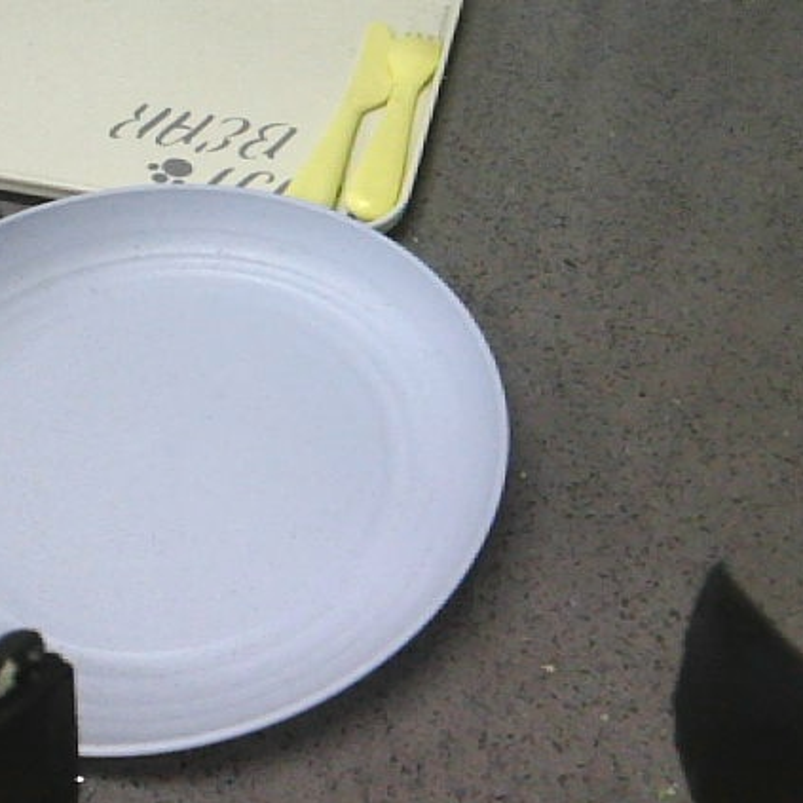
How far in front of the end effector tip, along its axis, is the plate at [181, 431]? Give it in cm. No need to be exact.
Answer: 21 cm.
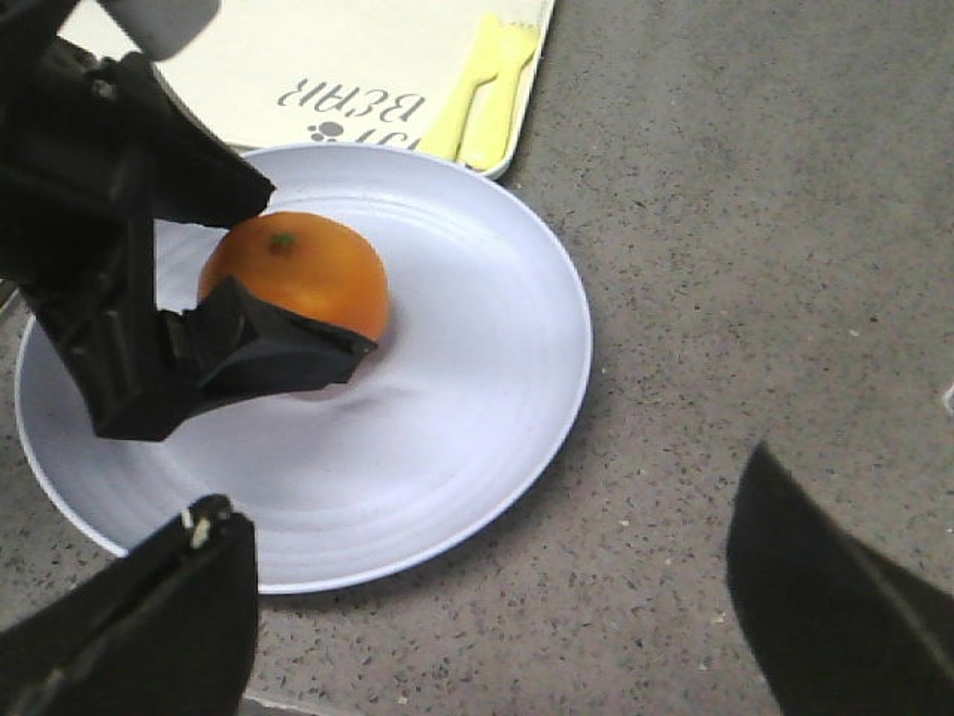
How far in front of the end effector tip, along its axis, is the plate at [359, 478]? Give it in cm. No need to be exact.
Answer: 15 cm.
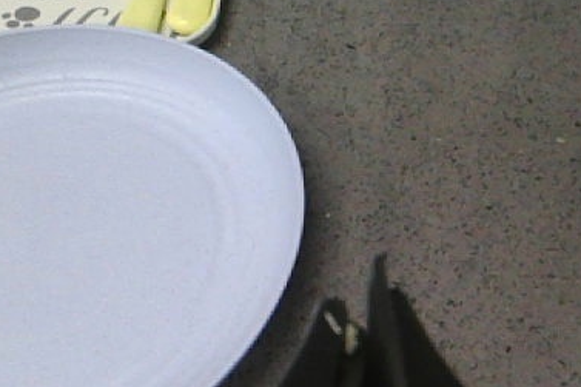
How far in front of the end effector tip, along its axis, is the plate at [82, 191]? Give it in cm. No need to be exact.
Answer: 22 cm.
